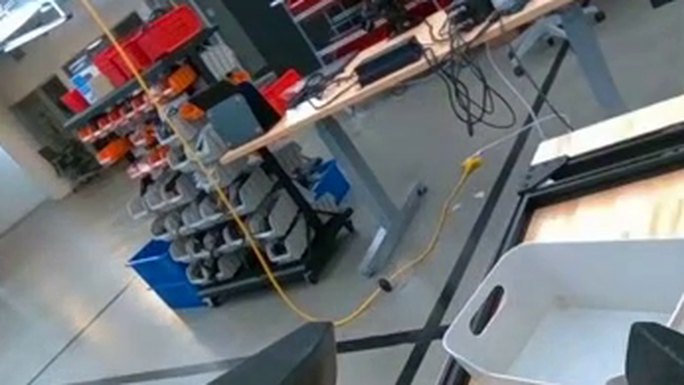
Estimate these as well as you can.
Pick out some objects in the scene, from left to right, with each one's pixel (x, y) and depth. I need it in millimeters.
- blue plastic bin: [155, 265], 3732 mm
- red plastic bin: [167, 32], 2730 mm
- blue plastic bin: [331, 182], 3638 mm

